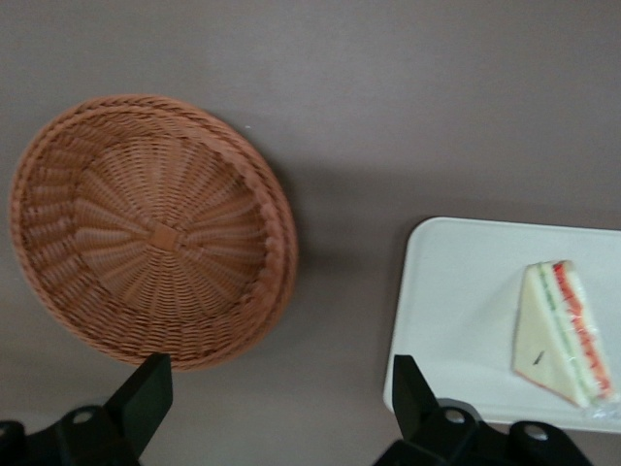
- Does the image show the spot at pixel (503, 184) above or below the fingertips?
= Above.
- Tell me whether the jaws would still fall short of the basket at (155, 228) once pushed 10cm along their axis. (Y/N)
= Y.
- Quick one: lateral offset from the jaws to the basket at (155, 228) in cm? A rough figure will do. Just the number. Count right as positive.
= -16
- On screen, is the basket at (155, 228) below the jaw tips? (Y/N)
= N.
